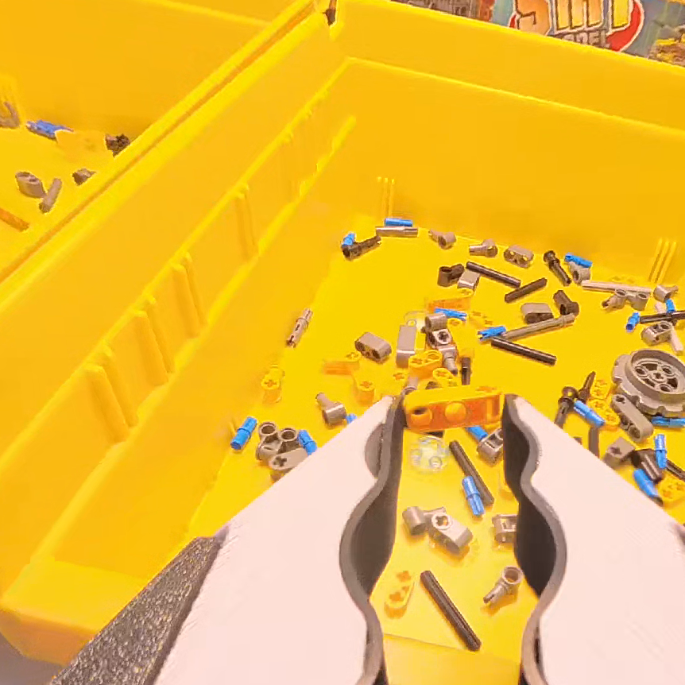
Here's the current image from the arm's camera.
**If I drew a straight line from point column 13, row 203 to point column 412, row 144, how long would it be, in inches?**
7.7 inches

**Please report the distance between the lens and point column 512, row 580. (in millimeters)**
197 millimeters

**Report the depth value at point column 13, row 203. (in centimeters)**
36.1 centimeters

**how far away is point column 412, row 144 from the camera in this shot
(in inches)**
13.9 inches

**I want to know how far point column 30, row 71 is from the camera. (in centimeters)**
42.6 centimeters

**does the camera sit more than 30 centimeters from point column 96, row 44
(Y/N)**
Y

